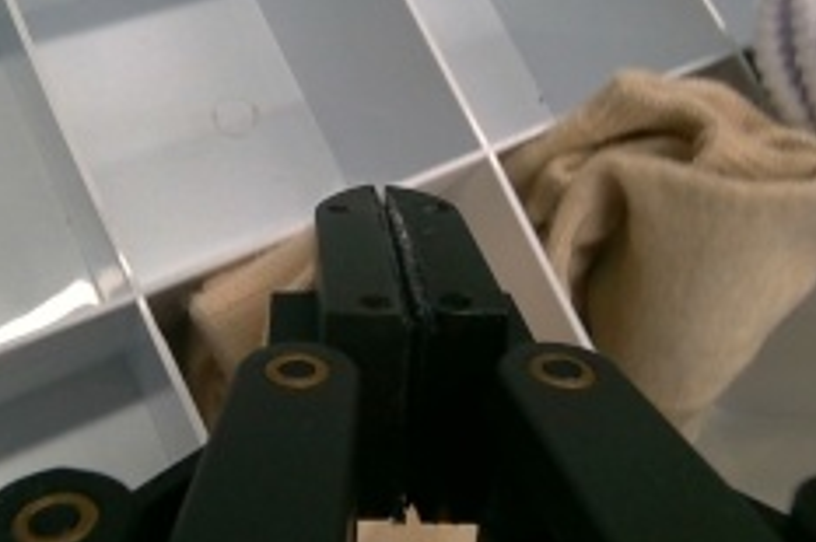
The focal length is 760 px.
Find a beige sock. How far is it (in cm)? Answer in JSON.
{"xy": [698, 204], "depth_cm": 11.0}
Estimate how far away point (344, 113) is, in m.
0.16
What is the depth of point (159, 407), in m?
0.13
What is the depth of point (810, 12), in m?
0.12
